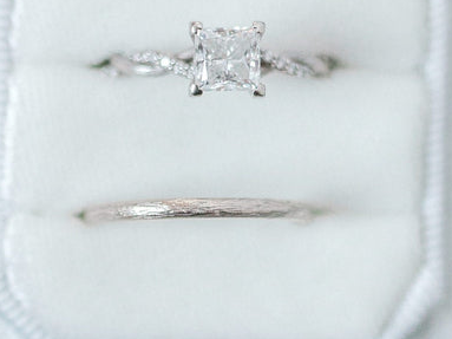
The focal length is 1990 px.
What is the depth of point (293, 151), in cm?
17.8
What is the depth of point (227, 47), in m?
0.17
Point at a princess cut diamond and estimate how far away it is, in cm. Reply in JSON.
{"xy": [227, 59], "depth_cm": 16.8}
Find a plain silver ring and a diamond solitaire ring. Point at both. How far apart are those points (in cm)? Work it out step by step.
Plain silver ring: at (201, 212), depth ≈ 16.9 cm
Diamond solitaire ring: at (217, 62), depth ≈ 16.9 cm
Offset in the image plane ≈ 1.3 cm
Depth offset = 16.9 - 16.9 = 0.0 cm
Total distance = √(offset in the image plane² + depth offset²) = √(1.3² + 0.0²) = 1.3 cm
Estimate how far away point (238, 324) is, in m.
0.18
